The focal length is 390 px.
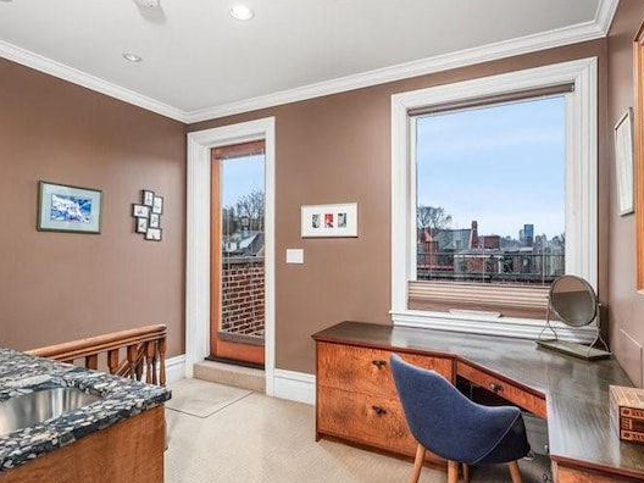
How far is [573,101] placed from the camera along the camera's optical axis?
2406mm

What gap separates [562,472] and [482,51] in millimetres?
2458

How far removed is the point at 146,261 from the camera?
3.62m

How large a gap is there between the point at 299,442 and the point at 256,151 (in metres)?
2.56

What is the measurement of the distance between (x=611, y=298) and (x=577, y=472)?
1444 mm

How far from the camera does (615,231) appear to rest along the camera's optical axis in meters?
2.06

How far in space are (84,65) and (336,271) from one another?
242 centimetres

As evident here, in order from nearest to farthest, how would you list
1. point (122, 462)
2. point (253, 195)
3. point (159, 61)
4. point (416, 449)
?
point (122, 462), point (416, 449), point (159, 61), point (253, 195)

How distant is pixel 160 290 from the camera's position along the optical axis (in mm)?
3731

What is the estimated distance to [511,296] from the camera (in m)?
2.61

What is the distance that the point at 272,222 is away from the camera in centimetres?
347

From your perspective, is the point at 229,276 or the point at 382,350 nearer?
the point at 382,350

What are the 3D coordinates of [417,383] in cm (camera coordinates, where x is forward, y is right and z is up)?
(172, 42, -62)

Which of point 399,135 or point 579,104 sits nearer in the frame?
point 579,104

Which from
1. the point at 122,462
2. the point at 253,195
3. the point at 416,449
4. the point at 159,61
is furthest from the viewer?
the point at 253,195

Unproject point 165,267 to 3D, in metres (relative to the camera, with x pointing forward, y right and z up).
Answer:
(3.78, -1.49, -0.25)

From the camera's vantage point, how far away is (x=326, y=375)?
8.46 feet

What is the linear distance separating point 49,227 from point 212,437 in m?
1.91

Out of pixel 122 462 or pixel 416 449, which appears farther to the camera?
pixel 416 449

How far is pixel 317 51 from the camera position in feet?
8.80

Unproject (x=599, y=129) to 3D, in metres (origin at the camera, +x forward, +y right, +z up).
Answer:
(2.30, 1.63, 0.65)

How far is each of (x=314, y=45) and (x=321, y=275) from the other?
1.69m

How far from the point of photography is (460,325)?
8.78ft
